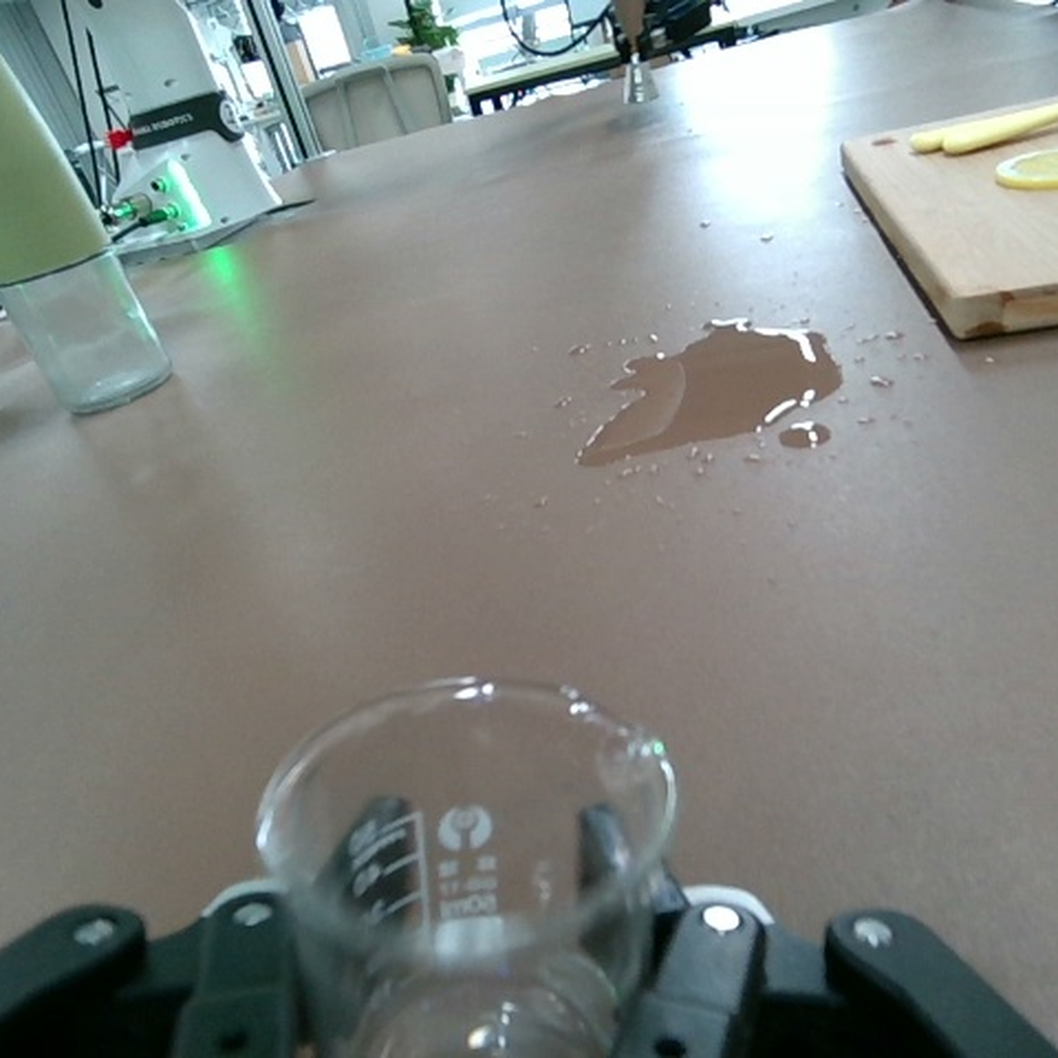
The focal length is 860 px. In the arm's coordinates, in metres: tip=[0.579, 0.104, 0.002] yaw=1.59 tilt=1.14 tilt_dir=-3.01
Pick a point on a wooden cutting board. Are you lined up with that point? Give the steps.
Wooden cutting board: pixel (1039, 247)
Going straight down, the gripper lands at: (502, 843)
Gap right in the picture ~ 0.211 m
Gap up in the picture ~ 0.233 m
Picture right, in the arm's axes = (cos(yaw), sin(yaw)) = (cos(1.59), sin(1.59)) = (-0.019, 1.000)
Picture up, in the arm's axes = (-sin(yaw), cos(yaw)) = (-1.000, -0.019)
Move = gap right * picture right + gap up * picture up = 0.211 * (-0.019, 1.000) + 0.233 * (-1.000, -0.019) = (-0.237, 0.207) m
New position = tip + move = (0.579, 0.104) + (-0.237, 0.207) = (0.342, 0.311) m
Length of the move = sqrt((-0.237)**2 + 0.207**2) = 0.315 m
Lined up (within 0.02 m)? 0.315 >= 0.02, so no
